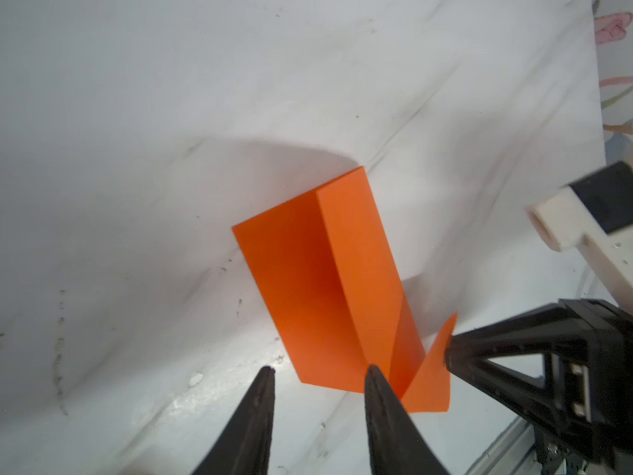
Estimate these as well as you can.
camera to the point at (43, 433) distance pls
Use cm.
I'd say 10.9 cm.

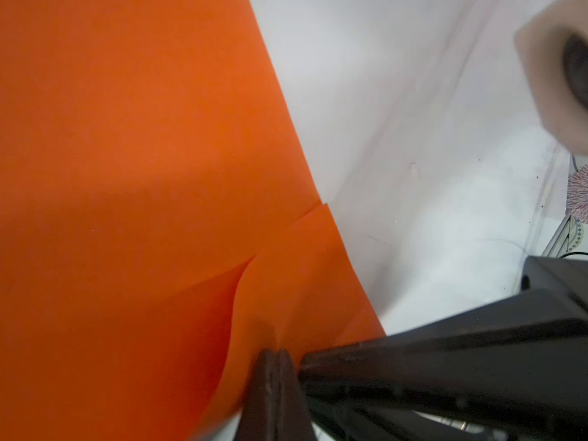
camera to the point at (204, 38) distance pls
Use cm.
I'd say 6.9 cm.

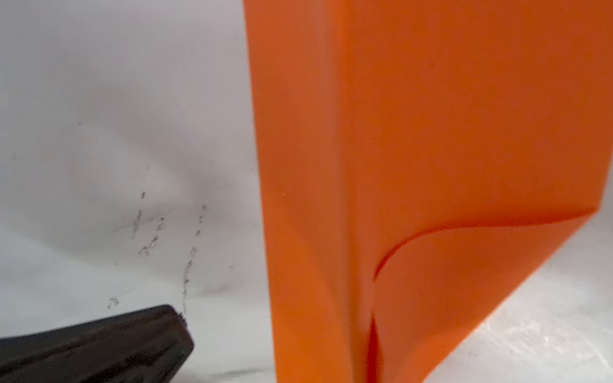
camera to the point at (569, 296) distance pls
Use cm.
I'd say 11.5 cm.

